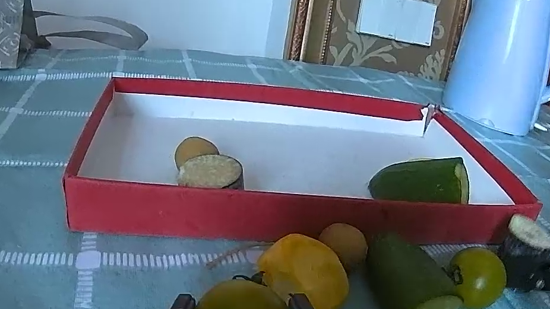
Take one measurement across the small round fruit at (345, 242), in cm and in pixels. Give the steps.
True span: about 2.7 cm
Opposite edges: (330, 225), (363, 262)
Span in the image = sqrt((363 - 330)^2 + (262 - 225)^2) = 50 px
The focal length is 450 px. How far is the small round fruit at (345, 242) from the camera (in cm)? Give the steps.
Depth = focal length * true span / span in the image = 450 * 2.7 / 50 = 24.3 cm
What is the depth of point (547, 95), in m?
0.549
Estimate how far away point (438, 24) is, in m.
0.803
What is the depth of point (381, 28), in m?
0.780
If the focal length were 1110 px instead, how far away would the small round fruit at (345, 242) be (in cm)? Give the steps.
Depth = focal length * true span / span in the image = 1110 * 2.7 / 50 = 59.9 cm
